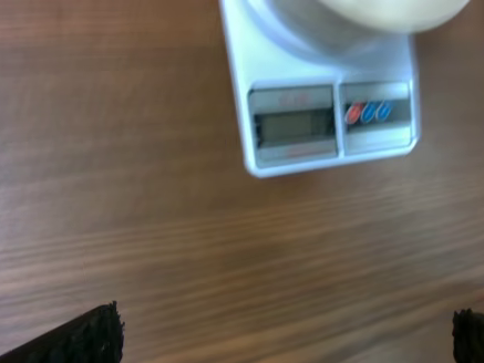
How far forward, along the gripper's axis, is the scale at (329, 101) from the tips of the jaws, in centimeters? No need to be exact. approx. 21 cm
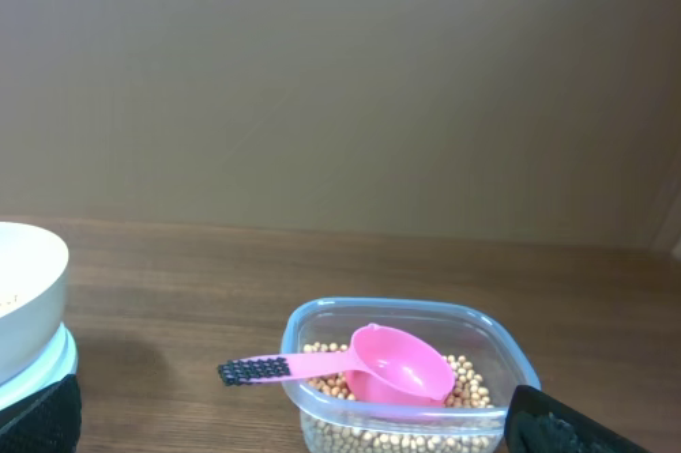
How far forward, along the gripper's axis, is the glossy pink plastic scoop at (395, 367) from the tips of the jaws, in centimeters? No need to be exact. approx. 18 cm
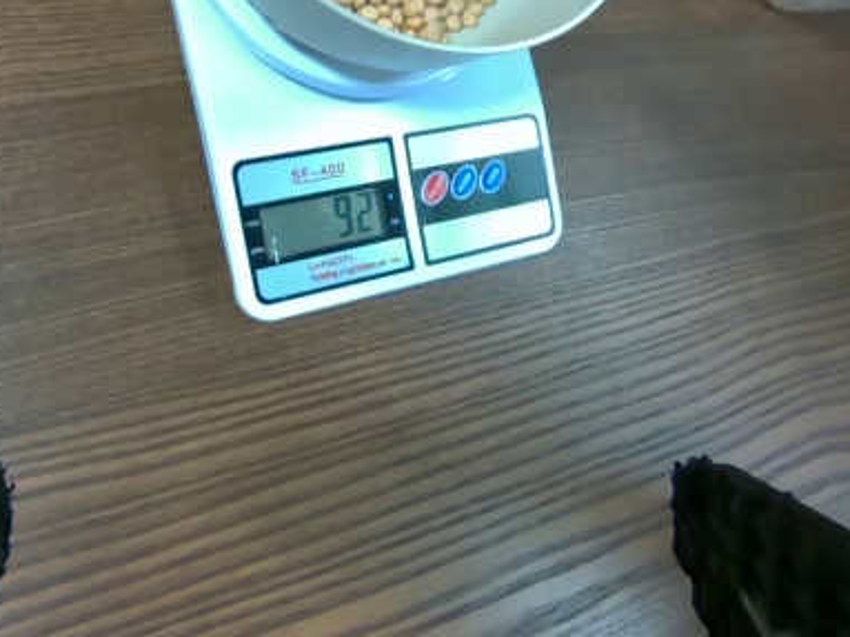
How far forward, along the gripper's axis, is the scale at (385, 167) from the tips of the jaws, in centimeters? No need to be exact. approx. 21 cm
